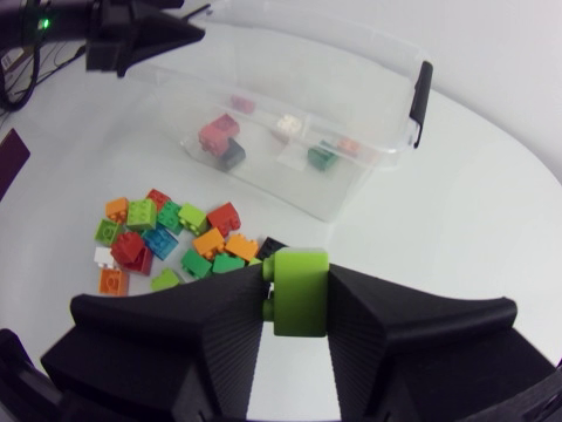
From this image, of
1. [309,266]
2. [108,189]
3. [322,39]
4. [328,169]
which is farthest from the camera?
[108,189]

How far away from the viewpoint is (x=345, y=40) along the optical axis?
10.15 inches

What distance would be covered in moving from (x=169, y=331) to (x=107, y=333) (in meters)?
0.017

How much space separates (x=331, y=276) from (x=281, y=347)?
0.216 meters

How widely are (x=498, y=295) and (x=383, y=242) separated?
0.203 metres

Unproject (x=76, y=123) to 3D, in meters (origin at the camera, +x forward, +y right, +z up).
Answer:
(0.411, -0.430, 0.172)

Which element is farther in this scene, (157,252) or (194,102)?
(157,252)

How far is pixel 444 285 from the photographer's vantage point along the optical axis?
28.4 cm

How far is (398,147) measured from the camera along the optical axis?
15.4 centimetres

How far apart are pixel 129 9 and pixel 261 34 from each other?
22.7 cm

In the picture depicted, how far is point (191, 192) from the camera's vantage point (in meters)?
0.341

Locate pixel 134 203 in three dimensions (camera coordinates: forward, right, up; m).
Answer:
(0.282, -0.175, 0.007)

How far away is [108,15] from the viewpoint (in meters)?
0.102

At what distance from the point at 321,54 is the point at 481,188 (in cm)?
33.1

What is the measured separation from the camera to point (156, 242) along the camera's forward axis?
0.950 ft

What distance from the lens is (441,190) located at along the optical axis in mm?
346

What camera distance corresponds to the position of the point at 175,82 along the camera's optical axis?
193 millimetres

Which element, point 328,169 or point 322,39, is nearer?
point 328,169

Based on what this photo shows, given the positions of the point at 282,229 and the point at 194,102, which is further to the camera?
the point at 282,229

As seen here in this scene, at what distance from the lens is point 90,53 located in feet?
0.346

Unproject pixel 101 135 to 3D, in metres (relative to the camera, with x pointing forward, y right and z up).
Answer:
(0.392, -0.331, 0.132)

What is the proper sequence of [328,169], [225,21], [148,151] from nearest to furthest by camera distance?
[328,169] < [225,21] < [148,151]

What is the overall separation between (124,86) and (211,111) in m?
0.396
